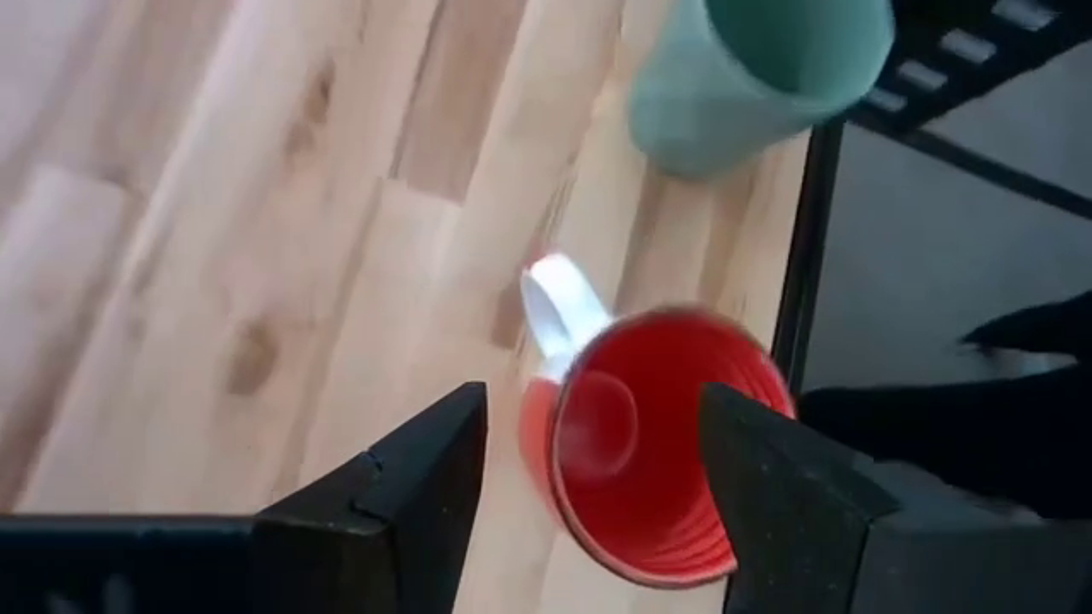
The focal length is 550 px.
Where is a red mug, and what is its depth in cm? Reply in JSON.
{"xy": [669, 551], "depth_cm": 18.0}
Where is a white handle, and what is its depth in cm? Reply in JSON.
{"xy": [563, 306], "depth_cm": 19.2}
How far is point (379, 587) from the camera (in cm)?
5.6
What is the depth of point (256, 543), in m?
0.035
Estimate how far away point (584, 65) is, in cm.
30.4
